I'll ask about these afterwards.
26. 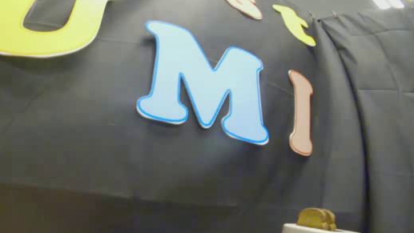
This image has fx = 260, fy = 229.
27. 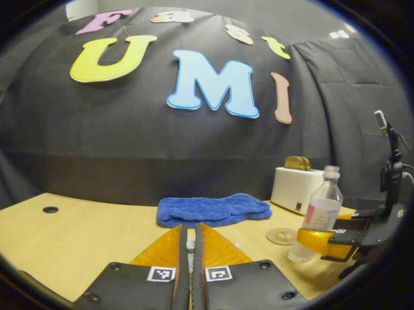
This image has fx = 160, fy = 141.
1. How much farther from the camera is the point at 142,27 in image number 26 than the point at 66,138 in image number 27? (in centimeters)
29.2
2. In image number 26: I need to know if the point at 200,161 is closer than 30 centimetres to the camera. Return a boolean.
false
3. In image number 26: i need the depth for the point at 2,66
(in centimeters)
41.9
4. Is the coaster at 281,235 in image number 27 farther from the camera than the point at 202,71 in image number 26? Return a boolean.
false
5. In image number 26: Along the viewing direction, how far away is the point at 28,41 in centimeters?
45.9
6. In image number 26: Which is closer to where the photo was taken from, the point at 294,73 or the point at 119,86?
point at 119,86
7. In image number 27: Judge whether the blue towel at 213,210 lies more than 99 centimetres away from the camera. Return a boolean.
false
